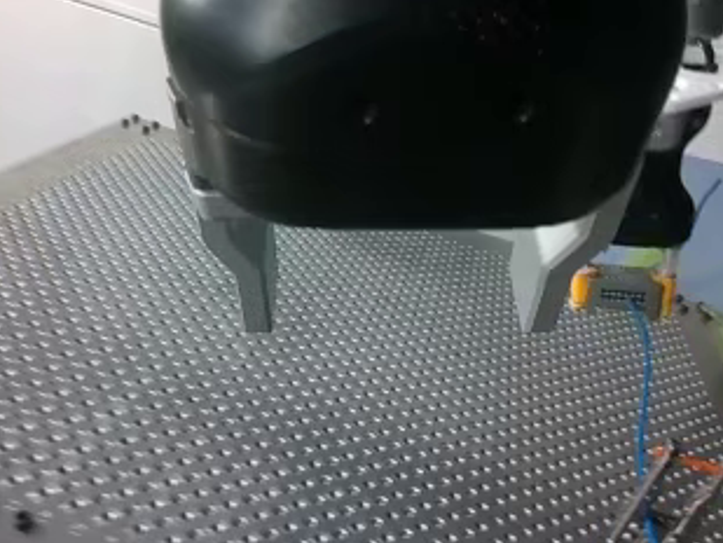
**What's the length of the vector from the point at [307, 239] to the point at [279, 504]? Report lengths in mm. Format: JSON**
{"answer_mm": 401}

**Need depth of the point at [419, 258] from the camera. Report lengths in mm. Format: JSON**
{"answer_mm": 844}

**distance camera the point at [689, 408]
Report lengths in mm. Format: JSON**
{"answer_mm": 700}

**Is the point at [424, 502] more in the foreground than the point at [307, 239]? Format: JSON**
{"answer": true}

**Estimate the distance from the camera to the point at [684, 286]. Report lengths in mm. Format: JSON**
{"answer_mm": 1047}

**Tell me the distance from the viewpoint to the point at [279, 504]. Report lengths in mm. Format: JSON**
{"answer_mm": 451}

